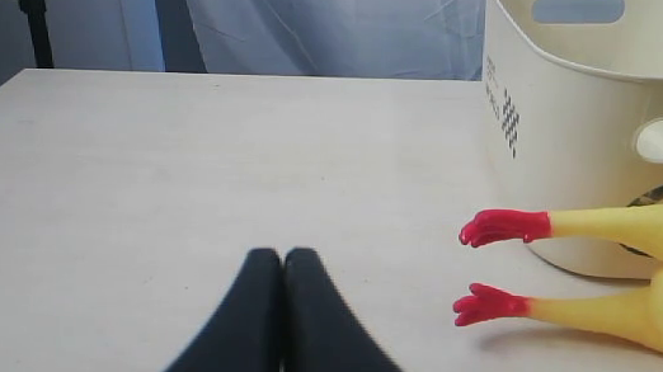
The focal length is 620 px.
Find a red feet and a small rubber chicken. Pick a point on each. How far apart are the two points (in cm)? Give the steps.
Red feet: pixel (489, 302), depth ~ 34.4 cm
Small rubber chicken: pixel (648, 315), depth ~ 32.9 cm
Gap across the image ~ 7.7 cm
Depth gap = 34.4 - 32.9 = 1.5 cm
Total distance = sqrt(gap across the image**2 + depth gap**2) = sqrt(7.7**2 + 1.5**2) = 7.8 cm
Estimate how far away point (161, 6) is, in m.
1.019
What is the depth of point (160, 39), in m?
1.063
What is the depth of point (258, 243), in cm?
44.4
